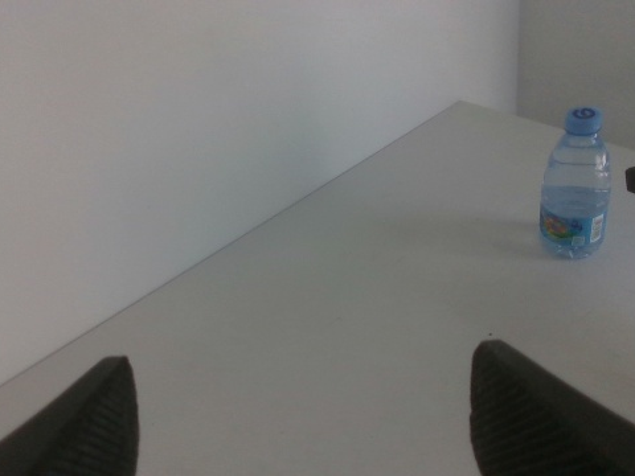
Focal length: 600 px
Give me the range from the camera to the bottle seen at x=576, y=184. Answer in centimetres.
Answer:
59.8
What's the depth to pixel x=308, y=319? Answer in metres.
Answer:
0.659
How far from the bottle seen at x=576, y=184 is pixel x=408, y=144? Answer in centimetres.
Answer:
33.0
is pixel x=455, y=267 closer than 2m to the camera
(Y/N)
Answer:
Y
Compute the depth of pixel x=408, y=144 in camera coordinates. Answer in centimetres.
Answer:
89.4
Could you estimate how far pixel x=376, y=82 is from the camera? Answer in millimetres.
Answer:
829
